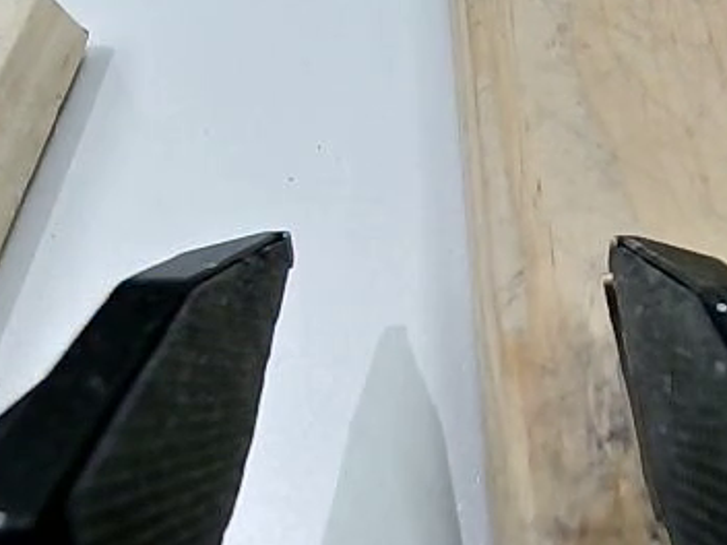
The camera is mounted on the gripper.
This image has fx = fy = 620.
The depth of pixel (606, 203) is 11 centimeters.
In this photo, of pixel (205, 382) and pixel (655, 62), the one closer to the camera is pixel (205, 382).
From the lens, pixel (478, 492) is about 12 centimeters away.
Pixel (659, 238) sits 10 centimeters from the camera.
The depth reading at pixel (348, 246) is 14 centimeters.
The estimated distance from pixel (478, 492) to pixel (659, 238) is 6 centimeters.
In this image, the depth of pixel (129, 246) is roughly 15 centimeters.
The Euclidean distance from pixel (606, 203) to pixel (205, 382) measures 7 centimeters.
